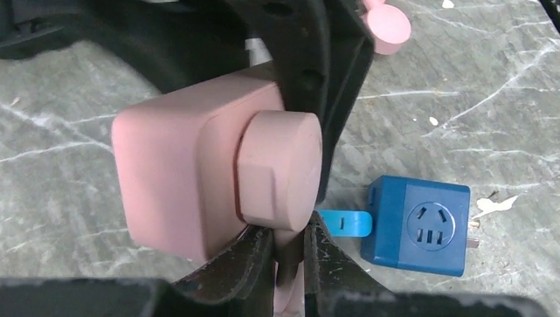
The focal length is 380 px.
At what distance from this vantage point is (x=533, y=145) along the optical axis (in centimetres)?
29.2

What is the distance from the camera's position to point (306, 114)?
0.358 ft

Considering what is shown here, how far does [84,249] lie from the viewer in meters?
0.31

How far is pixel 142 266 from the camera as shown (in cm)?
30.7

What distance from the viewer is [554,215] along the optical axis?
28.0cm

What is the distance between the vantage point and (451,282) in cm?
27.9

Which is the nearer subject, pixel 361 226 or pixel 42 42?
pixel 361 226

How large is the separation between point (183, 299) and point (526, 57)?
35.9cm

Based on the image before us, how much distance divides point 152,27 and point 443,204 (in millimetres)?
195

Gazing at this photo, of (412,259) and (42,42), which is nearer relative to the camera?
(412,259)

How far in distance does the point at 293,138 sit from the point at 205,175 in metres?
0.02

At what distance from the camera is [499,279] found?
0.906ft

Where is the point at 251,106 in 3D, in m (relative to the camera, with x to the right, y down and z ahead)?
(-0.008, -0.014, 0.108)

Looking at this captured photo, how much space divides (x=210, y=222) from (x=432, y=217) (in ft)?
0.58

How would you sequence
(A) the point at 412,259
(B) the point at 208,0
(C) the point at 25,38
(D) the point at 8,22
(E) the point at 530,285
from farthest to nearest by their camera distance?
1. (D) the point at 8,22
2. (C) the point at 25,38
3. (E) the point at 530,285
4. (A) the point at 412,259
5. (B) the point at 208,0

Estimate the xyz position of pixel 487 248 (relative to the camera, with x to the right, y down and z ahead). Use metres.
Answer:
(0.163, 0.071, 0.281)

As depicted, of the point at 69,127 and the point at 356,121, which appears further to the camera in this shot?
the point at 69,127

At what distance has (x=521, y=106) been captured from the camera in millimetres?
299

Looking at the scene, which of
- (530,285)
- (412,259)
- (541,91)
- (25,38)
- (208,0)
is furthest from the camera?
(25,38)

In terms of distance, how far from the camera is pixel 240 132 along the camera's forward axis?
0.10 m

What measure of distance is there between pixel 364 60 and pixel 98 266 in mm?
265

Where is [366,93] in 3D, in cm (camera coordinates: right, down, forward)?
(7.3, -5.5, 31.4)

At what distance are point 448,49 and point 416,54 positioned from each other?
28 millimetres
